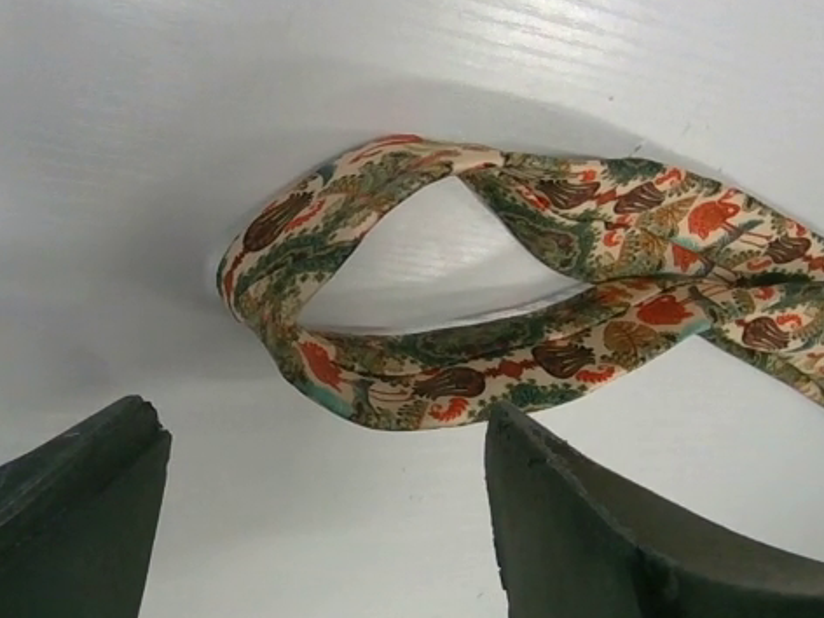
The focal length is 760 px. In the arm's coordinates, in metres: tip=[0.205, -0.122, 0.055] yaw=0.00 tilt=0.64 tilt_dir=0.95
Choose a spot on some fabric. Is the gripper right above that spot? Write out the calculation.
Fabric: at (697, 262)
Spot straight below the gripper: (280, 361)
Offset right in the image ≈ 0.141 m
Offset up in the image ≈ 0.002 m
Image right, in the arm's axes = (cos(yaw), sin(yaw)) = (cos(0.00), sin(0.00)) = (1.000, 0.000)
Image up, in the arm's axes = (-sin(yaw), cos(yaw)) = (0.000, 1.000)
Move = offset right × image right + offset up × image up = 0.141 × (1.000, 0.000) + 0.002 × (0.000, 1.000) = (0.141, 0.002) m
Target = tip + move = (0.205, -0.122) + (0.141, 0.002) = (0.346, -0.120) m
Length of the move = √(0.141² + 0.002²) = 0.141 m
Lined up (within 0.02 m)? 0.141 ≥ 0.02, so no
